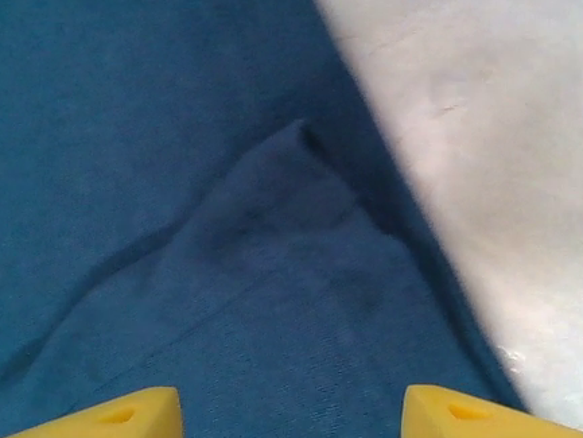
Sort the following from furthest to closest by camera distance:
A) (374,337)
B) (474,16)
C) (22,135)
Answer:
(22,135), (374,337), (474,16)

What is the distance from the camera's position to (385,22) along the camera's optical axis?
0.361ft

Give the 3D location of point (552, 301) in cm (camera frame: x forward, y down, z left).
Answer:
(11.1, 1.7, -5.4)

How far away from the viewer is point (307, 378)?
0.440 ft

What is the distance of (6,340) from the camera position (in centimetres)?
16.6

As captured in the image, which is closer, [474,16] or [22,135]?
[474,16]

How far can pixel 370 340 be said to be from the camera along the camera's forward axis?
0.126 m

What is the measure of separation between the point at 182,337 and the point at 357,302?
0.051 m

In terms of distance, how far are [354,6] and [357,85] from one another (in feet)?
0.054

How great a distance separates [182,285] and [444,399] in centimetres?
7.9

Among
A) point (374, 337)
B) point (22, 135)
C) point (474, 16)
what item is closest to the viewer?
point (474, 16)

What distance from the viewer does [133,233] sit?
0.469 ft

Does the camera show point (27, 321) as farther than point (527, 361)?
Yes

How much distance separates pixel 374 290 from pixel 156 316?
62 mm

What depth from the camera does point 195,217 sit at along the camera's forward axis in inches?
5.33

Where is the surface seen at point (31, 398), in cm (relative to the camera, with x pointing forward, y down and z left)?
(16.5, 5.7, 8.2)

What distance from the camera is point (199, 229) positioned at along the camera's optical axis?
136 millimetres

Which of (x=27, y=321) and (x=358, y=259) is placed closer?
(x=358, y=259)

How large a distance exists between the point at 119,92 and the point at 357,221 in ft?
0.227

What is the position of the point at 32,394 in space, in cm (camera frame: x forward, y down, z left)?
(16.4, 5.5, 8.1)

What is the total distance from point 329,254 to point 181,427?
51 mm

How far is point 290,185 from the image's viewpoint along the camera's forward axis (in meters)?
0.125

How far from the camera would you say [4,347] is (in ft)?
0.546
